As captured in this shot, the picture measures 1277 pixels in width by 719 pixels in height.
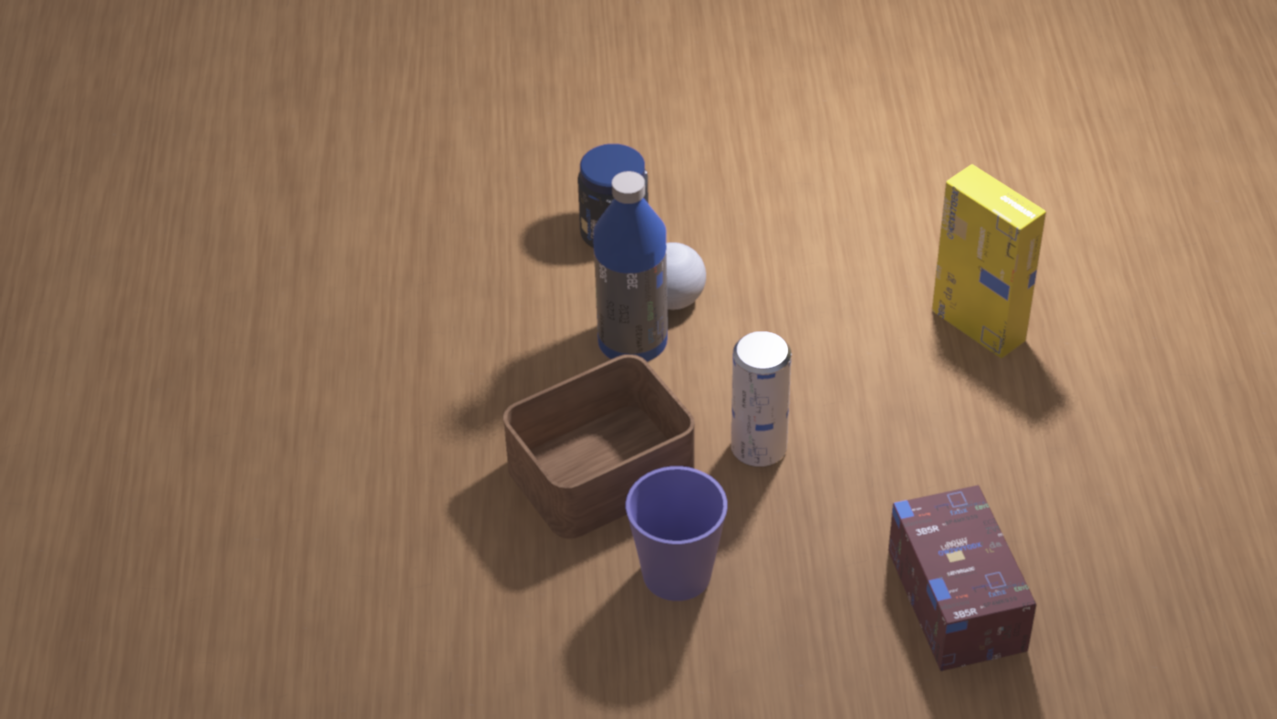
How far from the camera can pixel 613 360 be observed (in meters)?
2.05

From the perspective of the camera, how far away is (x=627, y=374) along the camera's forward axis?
2072 millimetres

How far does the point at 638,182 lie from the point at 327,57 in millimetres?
616

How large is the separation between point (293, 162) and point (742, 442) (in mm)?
646

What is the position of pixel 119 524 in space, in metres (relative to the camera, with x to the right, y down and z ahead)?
(-0.479, 0.152, 2.017)

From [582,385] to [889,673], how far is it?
40.0 centimetres

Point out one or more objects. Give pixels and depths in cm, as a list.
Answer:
- bin (595,442): 207.3 cm
- box (960,578): 187.0 cm

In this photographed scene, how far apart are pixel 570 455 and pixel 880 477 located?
0.956 ft

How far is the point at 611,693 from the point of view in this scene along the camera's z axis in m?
1.88

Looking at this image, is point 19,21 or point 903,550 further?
point 19,21

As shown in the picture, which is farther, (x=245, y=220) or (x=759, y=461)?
(x=245, y=220)

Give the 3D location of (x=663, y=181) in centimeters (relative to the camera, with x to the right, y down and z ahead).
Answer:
(2.7, -19.0, 233.6)

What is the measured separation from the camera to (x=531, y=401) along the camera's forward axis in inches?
79.67

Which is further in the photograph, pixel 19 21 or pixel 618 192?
pixel 19 21

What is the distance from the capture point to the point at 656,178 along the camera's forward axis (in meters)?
2.34

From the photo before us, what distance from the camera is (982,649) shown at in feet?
6.16

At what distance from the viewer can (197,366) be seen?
2156 millimetres

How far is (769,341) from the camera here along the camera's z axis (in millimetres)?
1978
